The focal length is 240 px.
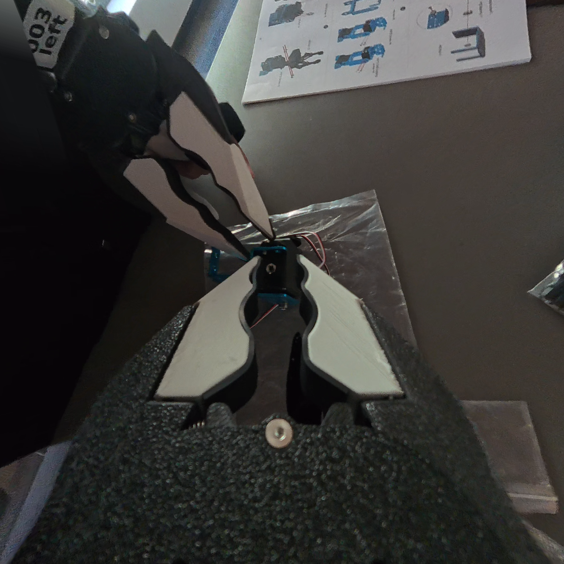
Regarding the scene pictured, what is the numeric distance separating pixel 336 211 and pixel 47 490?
14.81 inches

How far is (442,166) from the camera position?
20.9 cm

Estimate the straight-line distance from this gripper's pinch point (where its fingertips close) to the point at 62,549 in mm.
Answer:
133

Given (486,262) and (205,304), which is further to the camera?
(486,262)

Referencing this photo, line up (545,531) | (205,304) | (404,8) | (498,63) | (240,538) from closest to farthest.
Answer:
(240,538) → (205,304) → (545,531) → (498,63) → (404,8)

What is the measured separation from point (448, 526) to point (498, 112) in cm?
30.3

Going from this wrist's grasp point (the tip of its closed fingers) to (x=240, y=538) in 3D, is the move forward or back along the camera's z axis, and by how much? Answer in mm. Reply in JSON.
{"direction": "back", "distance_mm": 114}

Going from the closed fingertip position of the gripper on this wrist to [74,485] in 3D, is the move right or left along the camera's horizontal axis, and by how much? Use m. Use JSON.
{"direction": "left", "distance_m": 0.040}

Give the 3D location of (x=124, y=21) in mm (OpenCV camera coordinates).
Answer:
(-91, -150, 136)

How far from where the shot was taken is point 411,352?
0.07 m

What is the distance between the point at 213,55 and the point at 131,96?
194.5 centimetres

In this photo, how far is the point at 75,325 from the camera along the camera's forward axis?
228mm

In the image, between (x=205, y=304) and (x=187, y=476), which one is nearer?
(x=187, y=476)

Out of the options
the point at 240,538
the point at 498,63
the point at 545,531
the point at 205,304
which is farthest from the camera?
the point at 498,63

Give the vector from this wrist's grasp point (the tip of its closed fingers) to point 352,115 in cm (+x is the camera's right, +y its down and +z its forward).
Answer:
(7.4, -15.9, 9.6)

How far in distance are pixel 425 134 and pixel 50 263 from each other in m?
0.35

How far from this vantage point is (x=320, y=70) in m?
0.28

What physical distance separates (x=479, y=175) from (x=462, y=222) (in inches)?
1.80

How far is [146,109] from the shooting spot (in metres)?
0.15

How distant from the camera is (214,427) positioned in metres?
0.05

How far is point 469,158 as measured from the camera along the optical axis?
0.672 feet

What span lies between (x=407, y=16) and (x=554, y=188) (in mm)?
245

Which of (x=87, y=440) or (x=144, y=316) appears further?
(x=144, y=316)

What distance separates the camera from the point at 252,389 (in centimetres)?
7.6

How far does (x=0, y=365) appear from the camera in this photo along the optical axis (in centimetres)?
17.9

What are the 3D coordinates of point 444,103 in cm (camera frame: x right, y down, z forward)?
(15.4, -17.0, 22.5)

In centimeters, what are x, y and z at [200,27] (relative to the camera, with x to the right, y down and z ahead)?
(-57.2, -178.3, 165.9)
